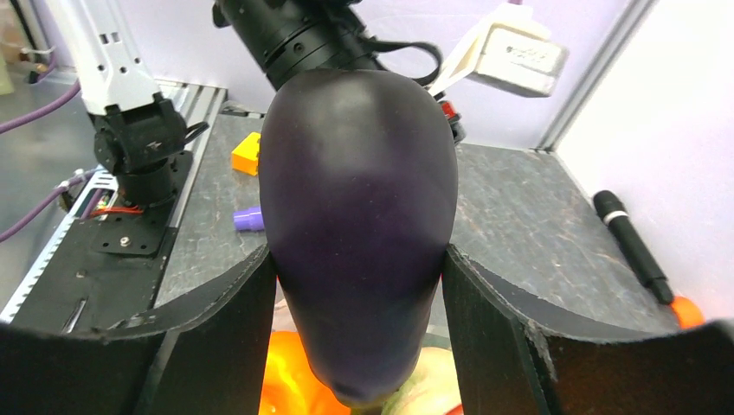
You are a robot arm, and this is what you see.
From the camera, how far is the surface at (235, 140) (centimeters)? 62.5 cm
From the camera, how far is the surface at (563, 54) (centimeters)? 18.3 cm
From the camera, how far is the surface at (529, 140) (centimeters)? 87.6 cm
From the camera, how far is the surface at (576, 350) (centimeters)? 5.4 cm
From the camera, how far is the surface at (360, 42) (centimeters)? 20.2 cm
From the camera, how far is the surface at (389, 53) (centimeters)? 69.7 cm
